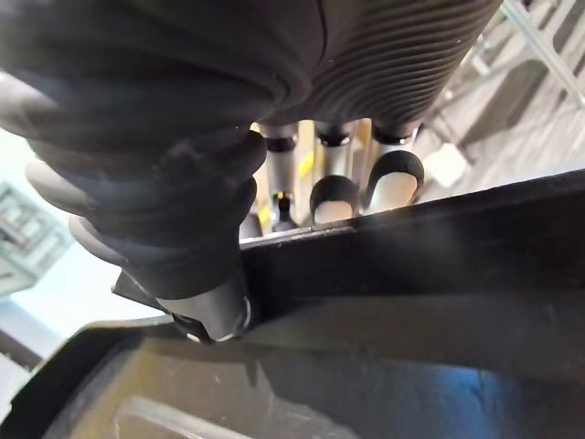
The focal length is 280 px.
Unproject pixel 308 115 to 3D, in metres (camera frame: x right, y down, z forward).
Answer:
(0.009, -0.044, 0.103)

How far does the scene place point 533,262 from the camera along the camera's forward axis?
0.079 meters

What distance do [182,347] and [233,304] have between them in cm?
6.1

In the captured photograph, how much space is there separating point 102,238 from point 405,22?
0.289ft

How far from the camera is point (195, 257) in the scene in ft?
0.239

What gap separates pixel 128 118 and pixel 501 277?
106 mm

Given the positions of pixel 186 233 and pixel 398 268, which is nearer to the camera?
pixel 186 233

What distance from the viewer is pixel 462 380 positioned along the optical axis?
0.252 feet

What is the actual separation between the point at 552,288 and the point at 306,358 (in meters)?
0.079

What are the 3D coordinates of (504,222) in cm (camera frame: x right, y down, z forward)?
(6.0, -0.3, 7.6)

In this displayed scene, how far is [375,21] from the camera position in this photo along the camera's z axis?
6.3 centimetres

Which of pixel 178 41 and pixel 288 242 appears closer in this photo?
pixel 178 41

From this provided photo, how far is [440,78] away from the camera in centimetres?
8.9

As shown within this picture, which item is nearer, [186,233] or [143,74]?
[143,74]

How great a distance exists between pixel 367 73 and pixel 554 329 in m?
0.089

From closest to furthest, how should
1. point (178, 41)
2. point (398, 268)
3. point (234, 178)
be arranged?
point (178, 41)
point (234, 178)
point (398, 268)

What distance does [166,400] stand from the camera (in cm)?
12.1

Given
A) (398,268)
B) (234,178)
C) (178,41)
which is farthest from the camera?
(398,268)

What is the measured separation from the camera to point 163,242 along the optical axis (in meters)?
0.067

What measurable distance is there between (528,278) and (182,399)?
13.4 cm

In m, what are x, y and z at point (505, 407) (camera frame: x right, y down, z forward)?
(0.056, 0.045, 0.070)

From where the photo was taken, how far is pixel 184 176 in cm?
5.7

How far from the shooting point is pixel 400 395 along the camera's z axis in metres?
0.081
